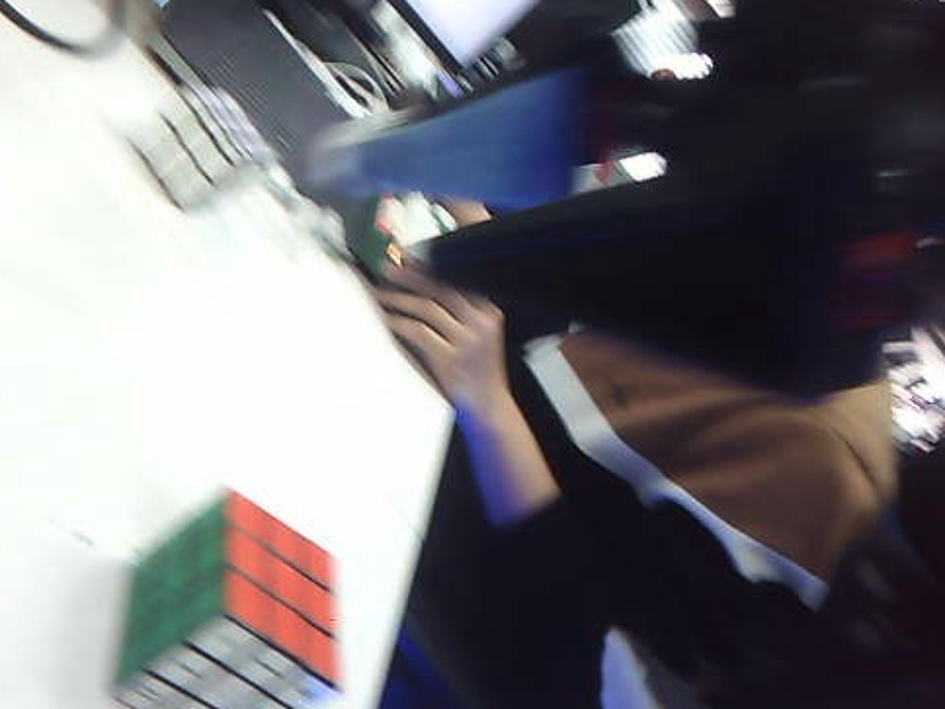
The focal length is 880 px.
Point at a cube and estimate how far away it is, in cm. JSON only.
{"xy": [233, 625], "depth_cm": 28.9}
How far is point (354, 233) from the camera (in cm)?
78.9
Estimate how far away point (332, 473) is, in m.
0.524
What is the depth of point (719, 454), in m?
0.740
